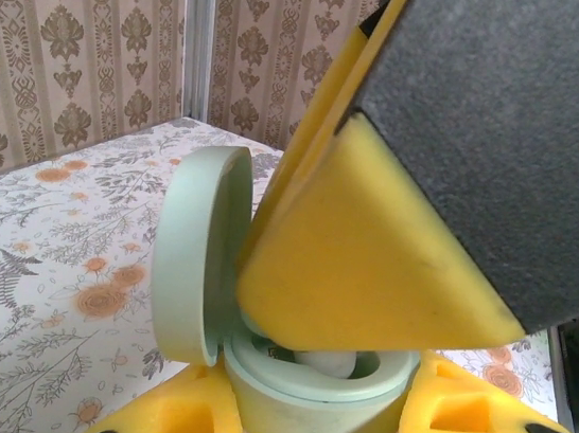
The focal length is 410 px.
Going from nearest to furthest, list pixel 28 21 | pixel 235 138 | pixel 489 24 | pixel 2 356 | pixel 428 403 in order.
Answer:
pixel 489 24 → pixel 428 403 → pixel 2 356 → pixel 28 21 → pixel 235 138

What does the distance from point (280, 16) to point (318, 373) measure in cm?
80.3

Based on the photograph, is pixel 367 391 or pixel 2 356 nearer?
pixel 367 391

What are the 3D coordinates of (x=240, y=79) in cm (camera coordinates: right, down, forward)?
(-10.0, -27.9, 85.9)

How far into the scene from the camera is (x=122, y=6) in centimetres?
68.4

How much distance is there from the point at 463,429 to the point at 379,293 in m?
0.038

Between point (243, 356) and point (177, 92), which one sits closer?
point (243, 356)

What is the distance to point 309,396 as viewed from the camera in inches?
2.56

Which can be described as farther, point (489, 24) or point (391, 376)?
point (391, 376)

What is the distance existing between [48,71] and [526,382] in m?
0.728

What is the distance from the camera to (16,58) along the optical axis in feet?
1.866

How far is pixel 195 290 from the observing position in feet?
0.200

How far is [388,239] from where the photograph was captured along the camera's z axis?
0.045 m

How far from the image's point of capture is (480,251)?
0.143ft

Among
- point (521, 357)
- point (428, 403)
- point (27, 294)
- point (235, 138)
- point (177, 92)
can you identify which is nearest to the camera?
point (428, 403)

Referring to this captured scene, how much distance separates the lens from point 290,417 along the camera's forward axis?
6.7cm

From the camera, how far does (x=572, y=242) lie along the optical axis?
0.043 meters

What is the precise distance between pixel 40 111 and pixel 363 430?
0.697 meters

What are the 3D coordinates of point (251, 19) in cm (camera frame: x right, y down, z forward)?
(-7.1, -37.4, 79.7)

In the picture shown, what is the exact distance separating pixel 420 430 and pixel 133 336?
0.358 m

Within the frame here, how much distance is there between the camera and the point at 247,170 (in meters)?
0.102

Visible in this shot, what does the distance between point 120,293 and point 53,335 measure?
69mm

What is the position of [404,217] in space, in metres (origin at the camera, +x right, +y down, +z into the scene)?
(0.012, 0.000, 0.043)
